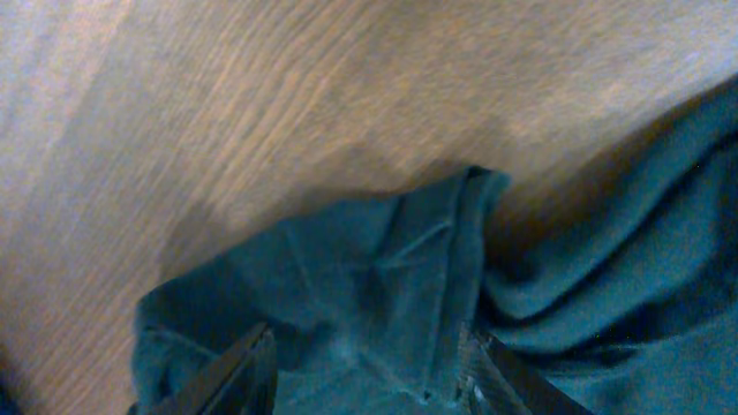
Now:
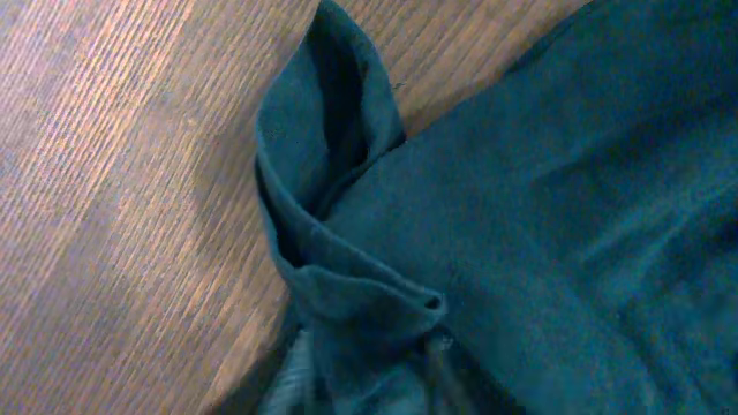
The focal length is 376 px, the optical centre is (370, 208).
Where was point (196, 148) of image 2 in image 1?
[151, 60]
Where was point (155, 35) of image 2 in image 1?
out of view
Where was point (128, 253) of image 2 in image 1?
[106, 128]
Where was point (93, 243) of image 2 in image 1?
[87, 117]
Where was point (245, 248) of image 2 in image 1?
[174, 140]
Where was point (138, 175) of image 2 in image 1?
[115, 73]
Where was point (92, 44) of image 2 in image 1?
out of view
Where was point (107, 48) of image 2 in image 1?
out of view
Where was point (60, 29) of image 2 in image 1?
out of view
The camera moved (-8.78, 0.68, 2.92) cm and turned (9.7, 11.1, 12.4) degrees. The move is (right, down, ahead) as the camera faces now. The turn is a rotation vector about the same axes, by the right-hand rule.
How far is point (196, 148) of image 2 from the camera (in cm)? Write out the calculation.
In image 1: (151, 60)
Lens distortion: small
Without the rotation = (151, 60) rotated by (-9.7, -11.1, -12.4) degrees = (29, 176)
Shift in x = 29 - 196 = -167 px
Pixels from centre = 29 - 370 = -341 px
Depth = (focal length * move right - pixels from centre * move ahead) / shift = (376 * (-8.78) - (-341) * 2.92) / (-167) = (-3301.28 - (-995.72)) / (-167) = -2305.56 / (-167) = 13.8 cm
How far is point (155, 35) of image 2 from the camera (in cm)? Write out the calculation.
In image 1: out of view, so can't triangulate
Depth: about 13.5 cm
